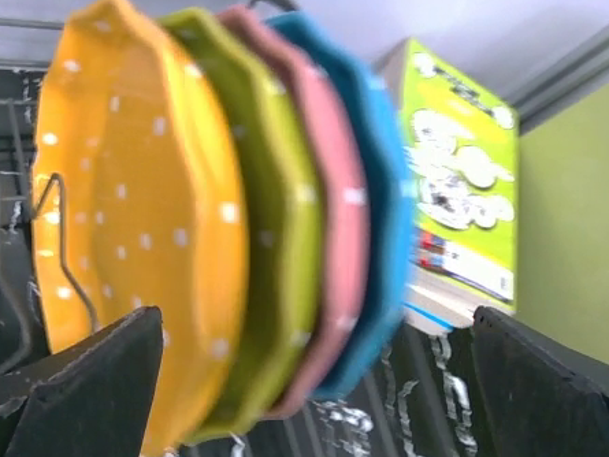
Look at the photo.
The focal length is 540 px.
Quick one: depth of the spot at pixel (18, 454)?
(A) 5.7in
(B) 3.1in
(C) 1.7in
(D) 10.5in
B
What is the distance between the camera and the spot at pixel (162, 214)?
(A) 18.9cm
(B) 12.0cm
A
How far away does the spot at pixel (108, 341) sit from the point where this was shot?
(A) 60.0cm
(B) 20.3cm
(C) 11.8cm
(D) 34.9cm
C
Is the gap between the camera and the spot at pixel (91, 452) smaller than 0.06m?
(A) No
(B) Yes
A
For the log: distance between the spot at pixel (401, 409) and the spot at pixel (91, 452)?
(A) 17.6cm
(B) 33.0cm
B
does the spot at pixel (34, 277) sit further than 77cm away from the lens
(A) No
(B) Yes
A
